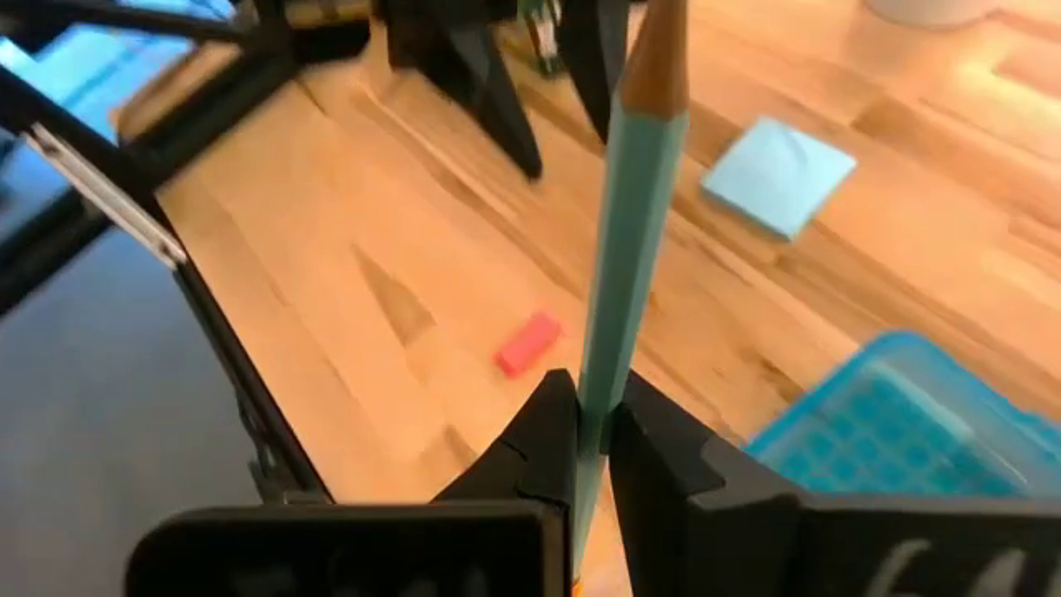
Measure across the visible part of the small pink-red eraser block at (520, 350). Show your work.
Physical size ≈ 5.0 cm
Edges: (502, 369), (552, 319)
Size in the image = sqrt((552 - 502)^2 + (369 - 319)^2) = 71 px
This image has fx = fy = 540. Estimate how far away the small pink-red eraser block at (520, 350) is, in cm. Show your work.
Distance = focal length * physical size / size in the image = 540 * 5.0 / 71 = 38.0 cm
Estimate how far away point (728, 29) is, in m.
0.450
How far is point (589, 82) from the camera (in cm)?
21.2
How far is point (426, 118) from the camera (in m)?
0.498
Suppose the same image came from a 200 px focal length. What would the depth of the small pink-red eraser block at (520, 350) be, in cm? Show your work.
Distance = focal length * physical size / size in the image = 200 * 5.0 / 71 = 14.1 cm
